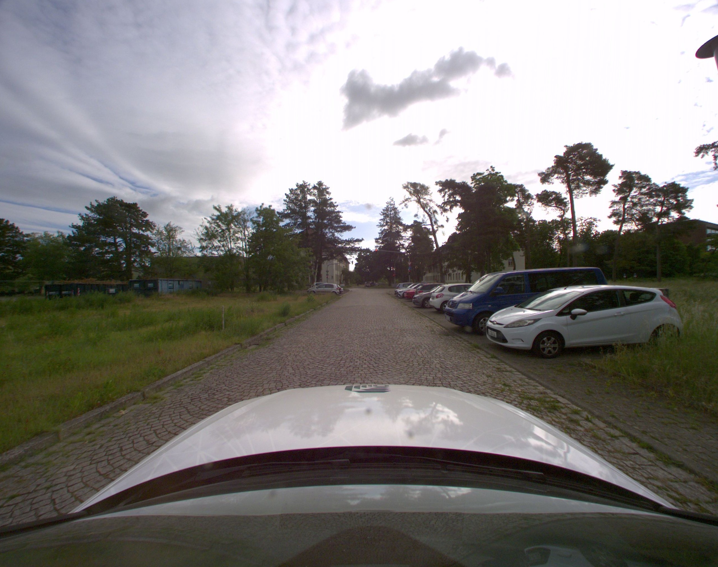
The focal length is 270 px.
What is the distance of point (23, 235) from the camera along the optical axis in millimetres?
61432

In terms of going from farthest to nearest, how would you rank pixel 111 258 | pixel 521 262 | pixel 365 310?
1. pixel 521 262
2. pixel 111 258
3. pixel 365 310

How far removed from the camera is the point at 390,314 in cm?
1295

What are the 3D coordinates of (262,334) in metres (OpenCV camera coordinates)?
(-2.96, 1.54, 8.37)

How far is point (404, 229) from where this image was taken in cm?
7292

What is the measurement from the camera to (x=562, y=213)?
50.6 metres

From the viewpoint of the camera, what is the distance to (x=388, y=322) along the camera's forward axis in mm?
10126

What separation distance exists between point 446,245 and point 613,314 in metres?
27.1

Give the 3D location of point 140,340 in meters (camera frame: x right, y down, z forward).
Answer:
(-5.22, 1.33, 6.57)

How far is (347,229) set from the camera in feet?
171

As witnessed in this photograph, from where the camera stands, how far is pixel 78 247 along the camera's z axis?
157ft

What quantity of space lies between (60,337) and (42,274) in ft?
234

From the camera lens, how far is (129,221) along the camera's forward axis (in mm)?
56369

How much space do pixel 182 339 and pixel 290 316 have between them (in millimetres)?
5316

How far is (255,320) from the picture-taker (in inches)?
327

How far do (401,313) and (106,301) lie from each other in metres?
16.6

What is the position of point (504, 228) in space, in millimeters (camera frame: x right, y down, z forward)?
(16415, -6081, 30194)

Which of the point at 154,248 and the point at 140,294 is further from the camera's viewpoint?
the point at 154,248

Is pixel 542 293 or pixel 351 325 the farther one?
pixel 351 325

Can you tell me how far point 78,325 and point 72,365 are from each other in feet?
14.7

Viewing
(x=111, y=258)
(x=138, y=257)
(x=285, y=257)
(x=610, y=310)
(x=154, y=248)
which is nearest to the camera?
(x=610, y=310)

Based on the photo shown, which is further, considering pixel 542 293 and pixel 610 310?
pixel 542 293

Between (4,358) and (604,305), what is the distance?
12.6m
